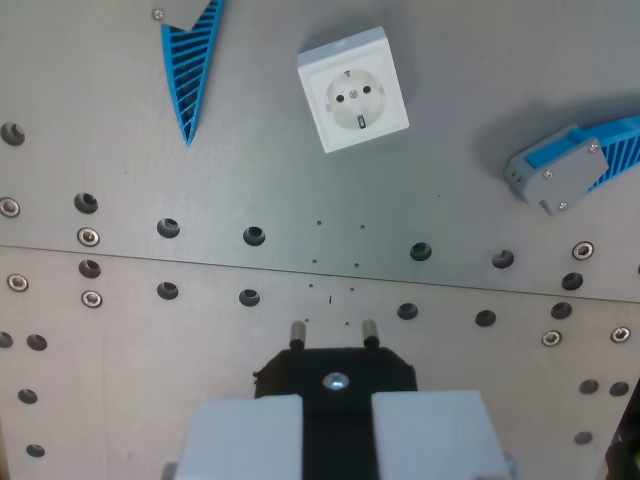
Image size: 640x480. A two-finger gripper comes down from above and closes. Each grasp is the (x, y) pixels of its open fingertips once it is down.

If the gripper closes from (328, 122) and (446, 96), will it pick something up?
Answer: No

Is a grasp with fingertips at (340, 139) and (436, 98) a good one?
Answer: No

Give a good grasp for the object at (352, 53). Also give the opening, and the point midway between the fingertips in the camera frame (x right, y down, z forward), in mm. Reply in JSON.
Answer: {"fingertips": [[297, 105], [409, 68]], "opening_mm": 83, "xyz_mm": [22, -106, 427]}

